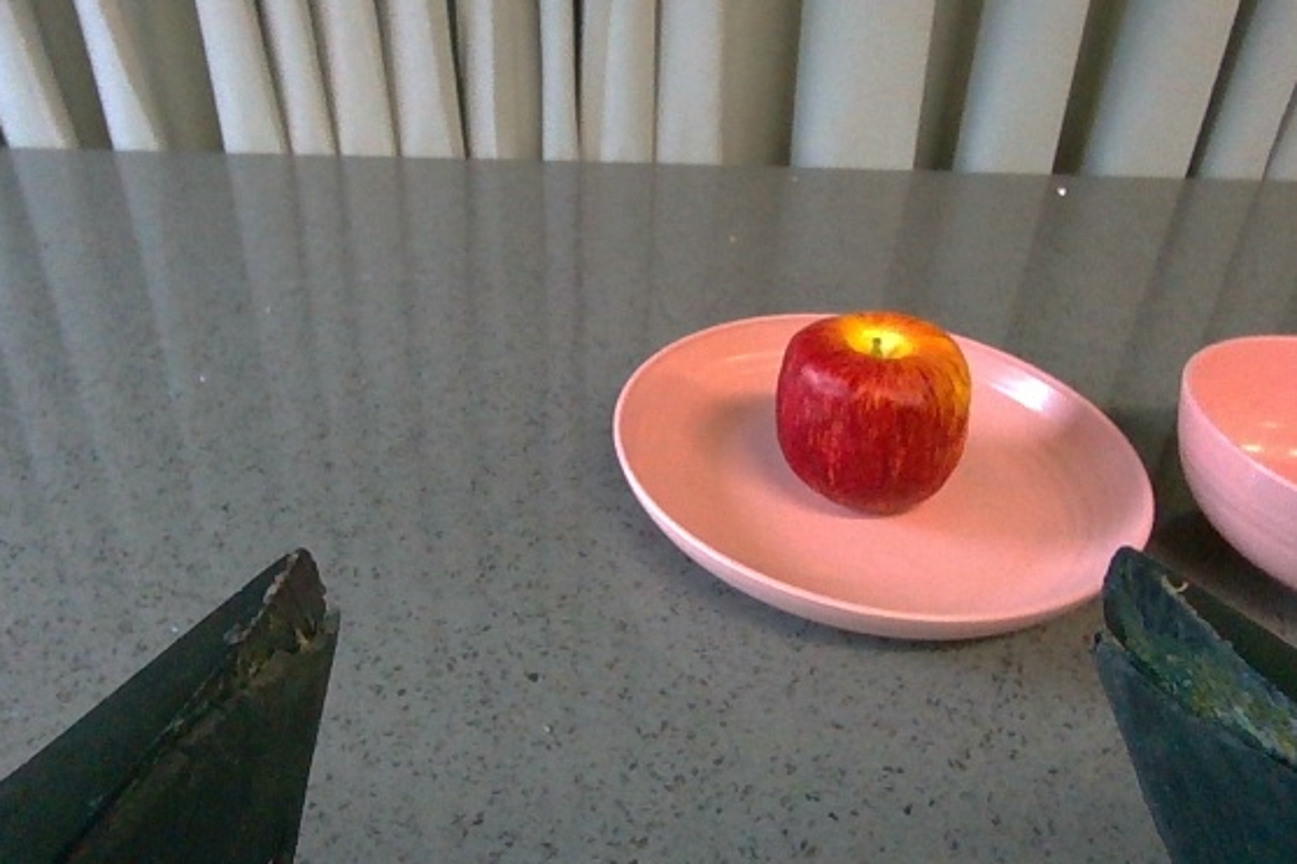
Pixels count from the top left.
- Is the claim 'the apple is not on the right side of the photo' correct?
- no
- If the apple is the target, which direction of camera turn would worsen the aim, right or left?
- left
